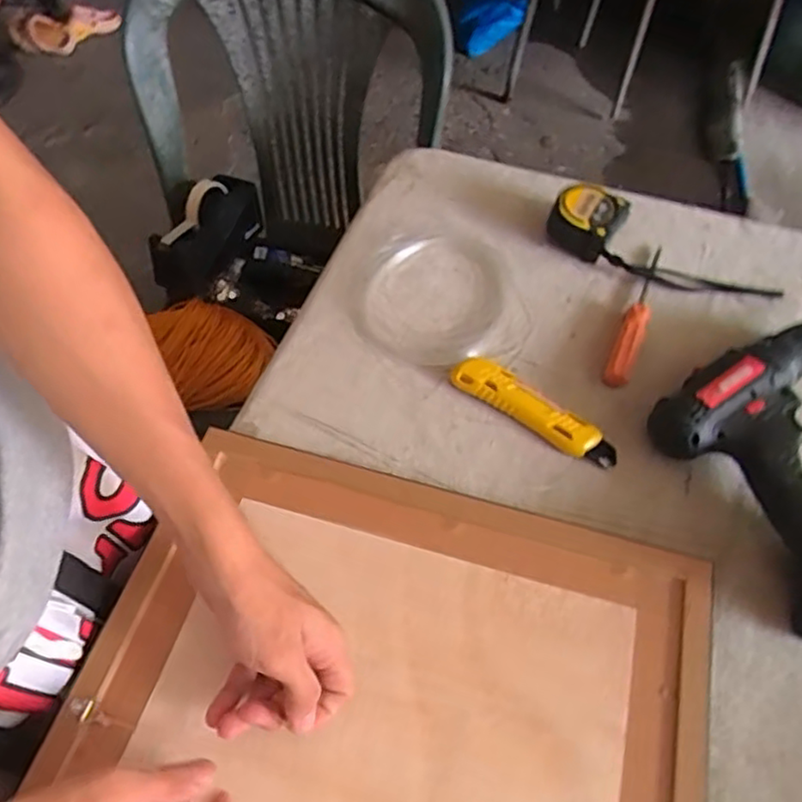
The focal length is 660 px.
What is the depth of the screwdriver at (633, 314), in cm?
59.3
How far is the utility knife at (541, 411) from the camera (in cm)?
54.1
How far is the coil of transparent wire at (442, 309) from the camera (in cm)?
61.0
